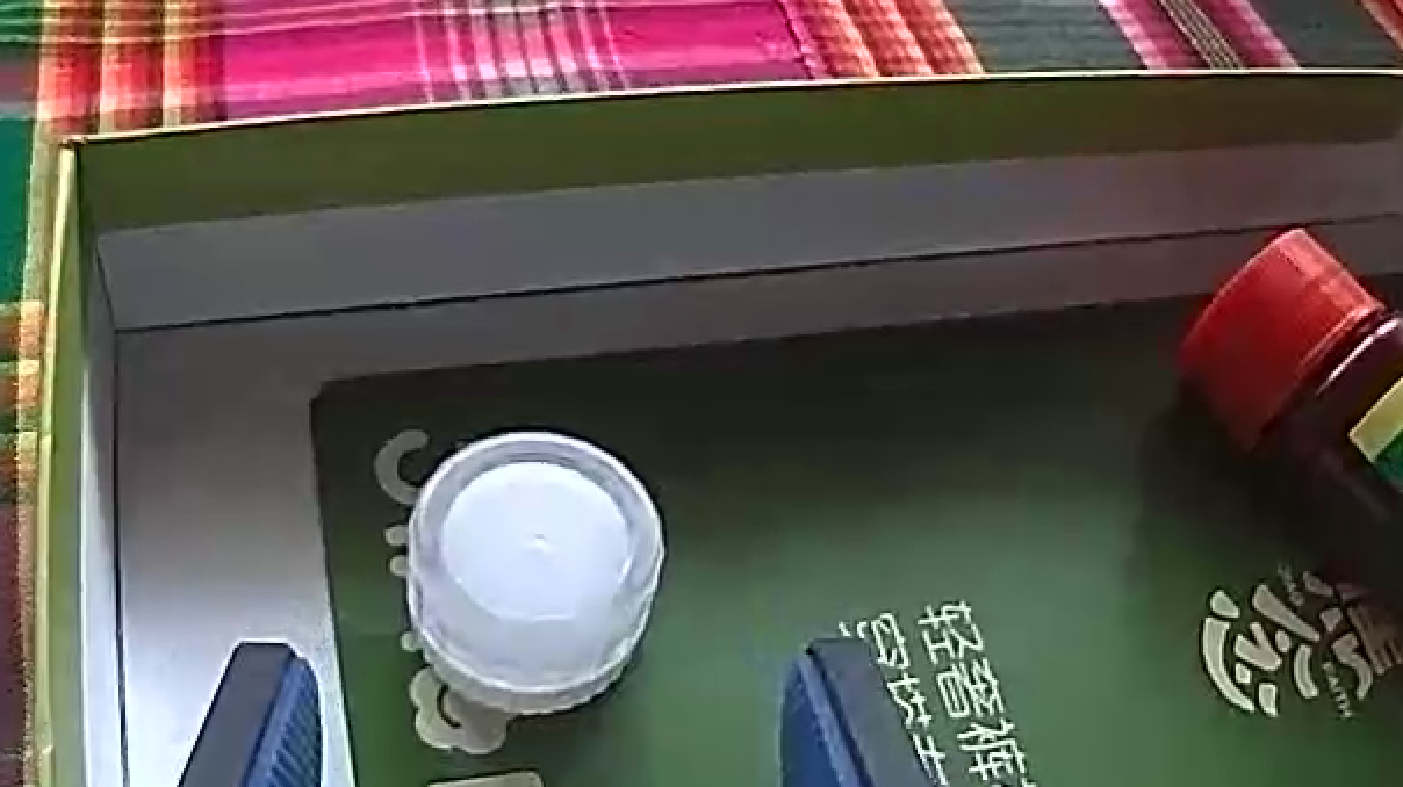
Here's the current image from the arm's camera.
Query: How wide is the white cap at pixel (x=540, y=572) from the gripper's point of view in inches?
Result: Approx. 1.1 in
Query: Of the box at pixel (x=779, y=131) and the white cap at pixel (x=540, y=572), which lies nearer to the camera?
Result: The white cap
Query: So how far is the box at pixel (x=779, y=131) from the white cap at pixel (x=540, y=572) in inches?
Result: Approx. 2.7 in
